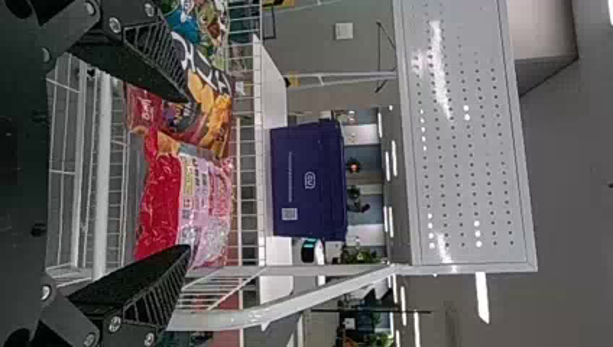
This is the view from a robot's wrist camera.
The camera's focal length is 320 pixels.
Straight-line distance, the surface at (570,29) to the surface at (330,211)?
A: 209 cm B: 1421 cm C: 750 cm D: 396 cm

A: 209 cm

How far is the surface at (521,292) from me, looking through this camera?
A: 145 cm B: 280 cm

B: 280 cm

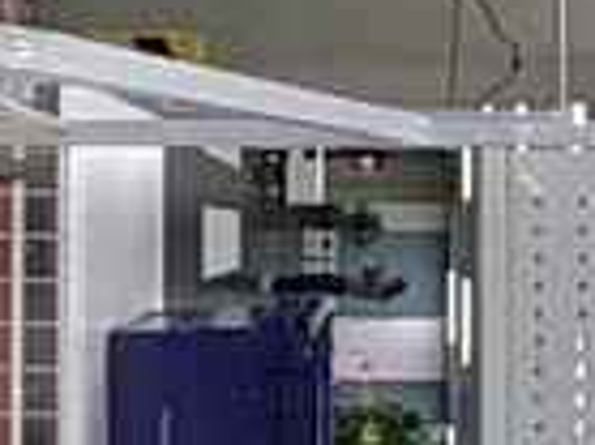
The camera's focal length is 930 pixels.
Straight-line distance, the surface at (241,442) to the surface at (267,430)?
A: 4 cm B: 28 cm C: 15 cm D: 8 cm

A: 4 cm

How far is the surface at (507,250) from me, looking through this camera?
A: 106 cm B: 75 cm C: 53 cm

C: 53 cm

